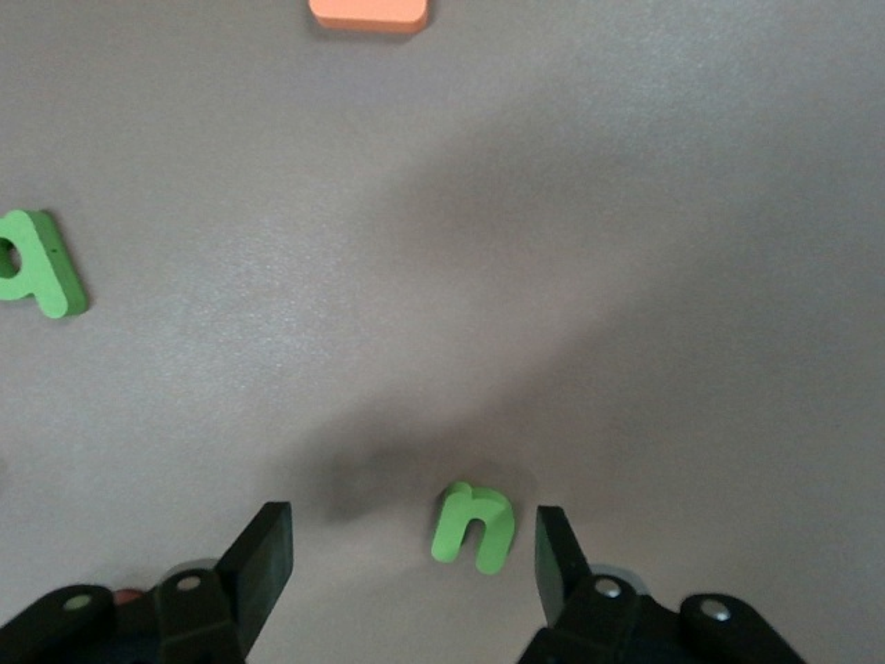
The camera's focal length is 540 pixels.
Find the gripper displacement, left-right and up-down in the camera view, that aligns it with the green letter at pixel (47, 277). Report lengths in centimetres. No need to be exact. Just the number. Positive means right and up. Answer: [-11, 8]
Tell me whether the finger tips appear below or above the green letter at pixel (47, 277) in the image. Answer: below
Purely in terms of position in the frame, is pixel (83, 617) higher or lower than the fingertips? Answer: lower
